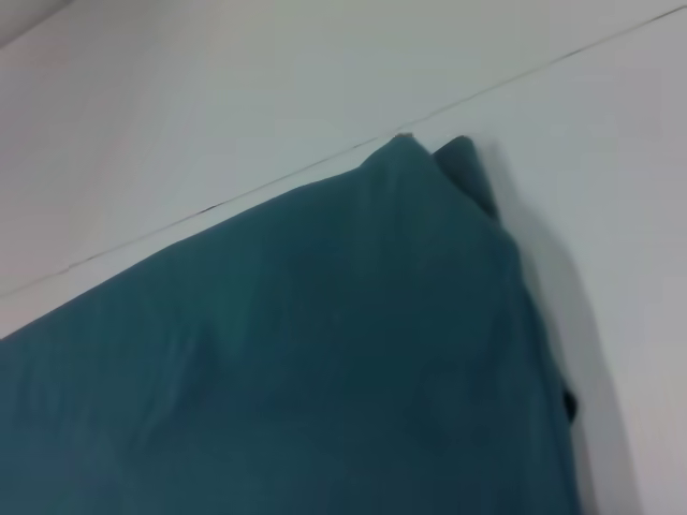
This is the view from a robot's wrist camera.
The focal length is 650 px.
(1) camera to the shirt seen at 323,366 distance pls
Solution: About 28.3 centimeters.
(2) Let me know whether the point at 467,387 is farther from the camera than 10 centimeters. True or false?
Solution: True.
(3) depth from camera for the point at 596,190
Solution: About 28.4 centimeters.
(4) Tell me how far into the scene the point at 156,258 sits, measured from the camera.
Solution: About 36.8 centimeters.
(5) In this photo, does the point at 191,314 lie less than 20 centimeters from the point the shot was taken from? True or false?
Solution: False.
